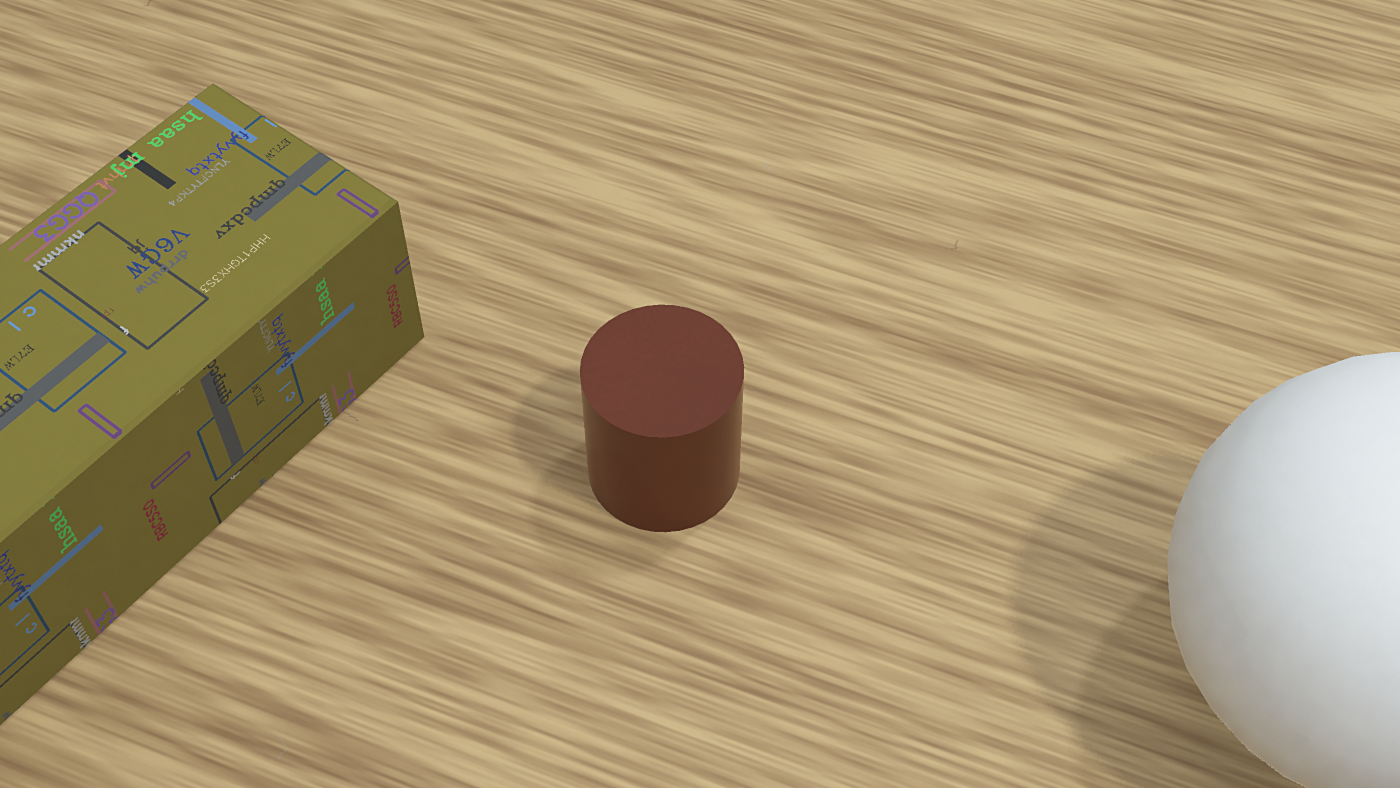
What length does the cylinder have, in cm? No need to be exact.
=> 4 cm
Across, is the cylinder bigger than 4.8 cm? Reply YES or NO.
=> NO
